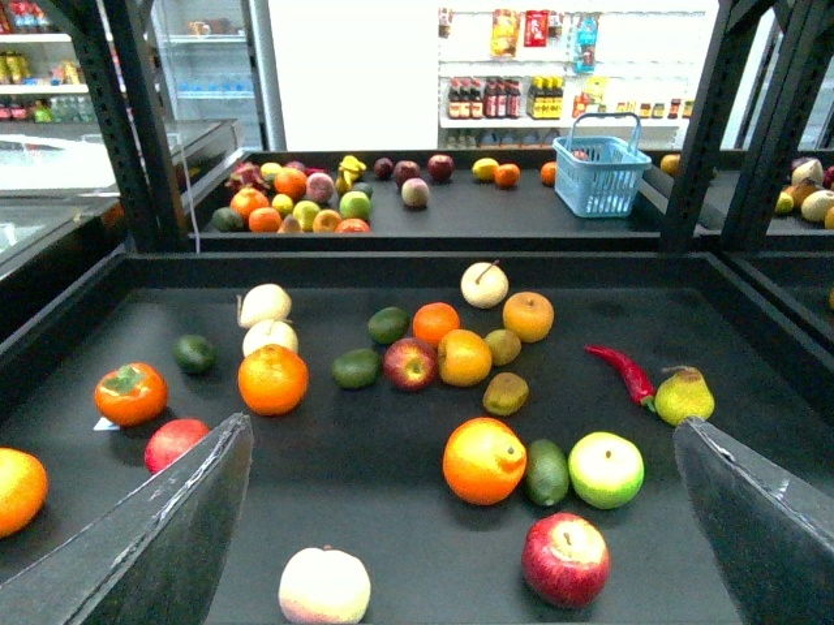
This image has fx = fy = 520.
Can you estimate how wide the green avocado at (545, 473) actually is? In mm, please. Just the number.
48
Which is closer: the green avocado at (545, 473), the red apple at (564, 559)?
red apple
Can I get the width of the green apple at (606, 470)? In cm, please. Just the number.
8.0
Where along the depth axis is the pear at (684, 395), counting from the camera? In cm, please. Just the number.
66.6
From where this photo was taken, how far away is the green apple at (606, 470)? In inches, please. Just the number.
22.1
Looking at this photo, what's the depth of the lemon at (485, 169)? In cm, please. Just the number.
166.0
